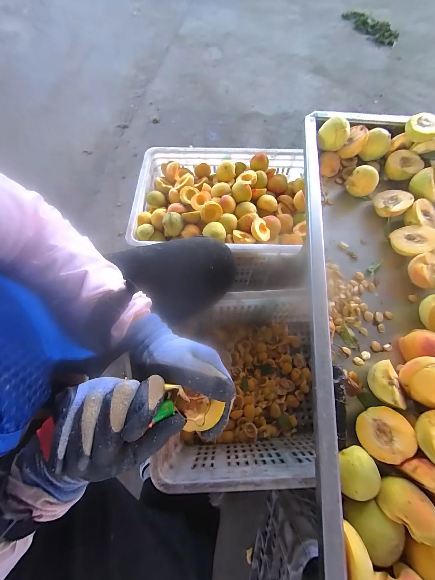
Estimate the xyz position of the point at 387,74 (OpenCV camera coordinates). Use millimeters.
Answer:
(1063, -1348, 1374)

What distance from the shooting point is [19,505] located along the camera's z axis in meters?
0.18

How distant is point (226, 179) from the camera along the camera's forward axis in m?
0.68

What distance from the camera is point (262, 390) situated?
2.128 feet

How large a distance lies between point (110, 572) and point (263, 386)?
0.49m

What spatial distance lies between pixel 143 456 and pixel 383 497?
271 millimetres

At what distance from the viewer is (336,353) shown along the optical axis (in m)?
0.34

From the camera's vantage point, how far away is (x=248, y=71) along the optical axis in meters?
1.30

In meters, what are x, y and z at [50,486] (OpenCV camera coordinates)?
(-0.148, 0.175, 0.195)

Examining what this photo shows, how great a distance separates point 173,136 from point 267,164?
698 mm

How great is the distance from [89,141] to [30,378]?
1421mm

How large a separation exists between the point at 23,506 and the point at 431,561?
396mm

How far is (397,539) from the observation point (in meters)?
0.23

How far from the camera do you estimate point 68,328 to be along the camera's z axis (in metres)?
0.25

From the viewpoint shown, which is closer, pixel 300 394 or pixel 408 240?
pixel 408 240

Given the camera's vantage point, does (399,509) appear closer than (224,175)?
Yes

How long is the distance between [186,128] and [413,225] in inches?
44.19

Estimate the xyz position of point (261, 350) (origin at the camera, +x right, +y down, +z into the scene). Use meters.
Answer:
(0.142, 0.194, 0.700)

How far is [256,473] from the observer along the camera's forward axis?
0.40 metres

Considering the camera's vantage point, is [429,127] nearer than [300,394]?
Yes

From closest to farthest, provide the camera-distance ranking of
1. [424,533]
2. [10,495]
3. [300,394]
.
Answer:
[10,495] < [424,533] < [300,394]

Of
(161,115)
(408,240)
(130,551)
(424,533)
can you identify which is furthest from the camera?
(161,115)

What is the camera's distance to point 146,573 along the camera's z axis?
23.6cm
